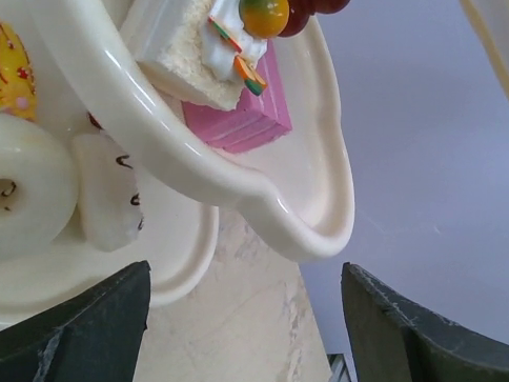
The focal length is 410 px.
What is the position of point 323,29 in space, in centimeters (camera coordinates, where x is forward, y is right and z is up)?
(46.0, 7.7, 17.9)

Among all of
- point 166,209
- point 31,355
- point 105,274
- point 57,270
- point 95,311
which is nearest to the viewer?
point 31,355

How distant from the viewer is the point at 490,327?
468 mm

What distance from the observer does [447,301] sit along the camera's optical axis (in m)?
0.482

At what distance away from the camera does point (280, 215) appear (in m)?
0.164

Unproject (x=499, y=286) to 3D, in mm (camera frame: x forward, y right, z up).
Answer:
(452, 279, -109)

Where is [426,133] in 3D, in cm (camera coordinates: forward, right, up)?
(44.3, 18.8, 6.3)

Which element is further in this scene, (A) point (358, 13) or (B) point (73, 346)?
(A) point (358, 13)

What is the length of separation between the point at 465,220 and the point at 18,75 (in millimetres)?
437

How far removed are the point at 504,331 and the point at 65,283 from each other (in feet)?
1.565

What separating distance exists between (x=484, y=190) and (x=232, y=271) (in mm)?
283

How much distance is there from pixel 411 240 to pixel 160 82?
0.432 m

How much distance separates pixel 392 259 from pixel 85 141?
39.5 centimetres

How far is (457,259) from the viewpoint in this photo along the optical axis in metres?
0.463

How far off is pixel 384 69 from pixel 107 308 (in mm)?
415

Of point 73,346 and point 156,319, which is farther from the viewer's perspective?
point 156,319

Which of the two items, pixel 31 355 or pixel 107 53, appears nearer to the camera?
pixel 31 355

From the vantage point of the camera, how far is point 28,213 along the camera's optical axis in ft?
0.623

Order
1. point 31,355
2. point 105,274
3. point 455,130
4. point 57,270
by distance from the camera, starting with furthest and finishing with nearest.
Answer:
1. point 455,130
2. point 105,274
3. point 57,270
4. point 31,355

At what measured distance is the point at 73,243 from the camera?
243 mm

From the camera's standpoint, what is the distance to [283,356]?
0.440 m

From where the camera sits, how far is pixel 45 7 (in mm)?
104

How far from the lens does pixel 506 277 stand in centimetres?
44.6
